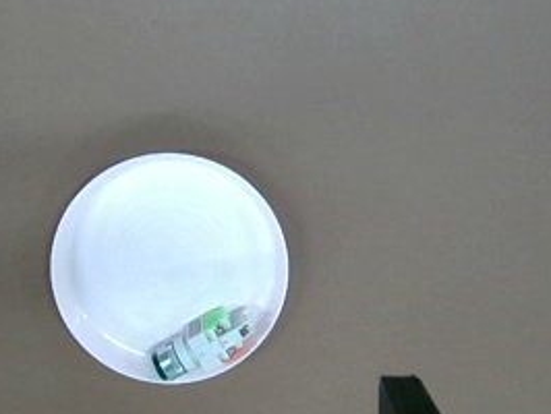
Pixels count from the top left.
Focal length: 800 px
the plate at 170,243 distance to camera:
0.63m
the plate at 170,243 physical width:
0.18m
